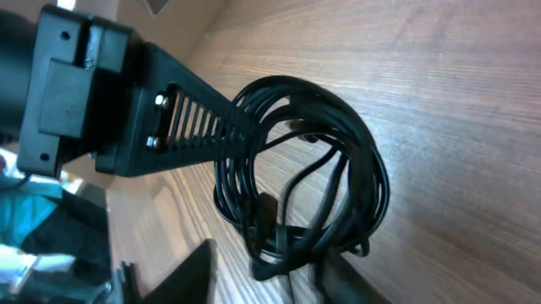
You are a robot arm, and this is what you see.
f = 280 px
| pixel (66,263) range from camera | 182.1 centimetres |
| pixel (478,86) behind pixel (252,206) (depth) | 4.1 centimetres |
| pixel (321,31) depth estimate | 34.7 centimetres |
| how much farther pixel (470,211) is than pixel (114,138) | 3.2 centimetres |
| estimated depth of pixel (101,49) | 10.2 centimetres |
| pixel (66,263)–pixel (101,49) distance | 228.9 centimetres |
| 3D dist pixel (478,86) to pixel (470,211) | 8.7 centimetres |
